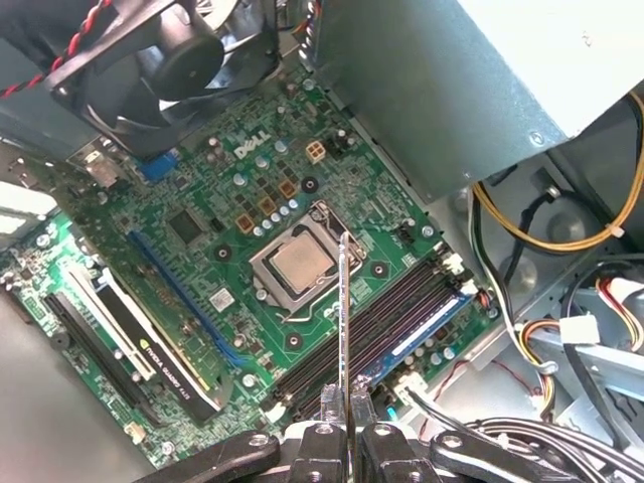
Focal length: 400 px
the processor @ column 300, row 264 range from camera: 26.7 centimeters
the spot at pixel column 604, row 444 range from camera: 20.9 centimeters
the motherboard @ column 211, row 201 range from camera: 27.0 centimeters
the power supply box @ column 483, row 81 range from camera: 15.7 centimeters
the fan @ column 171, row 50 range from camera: 15.7 centimeters
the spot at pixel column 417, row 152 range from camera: 24.8 centimeters
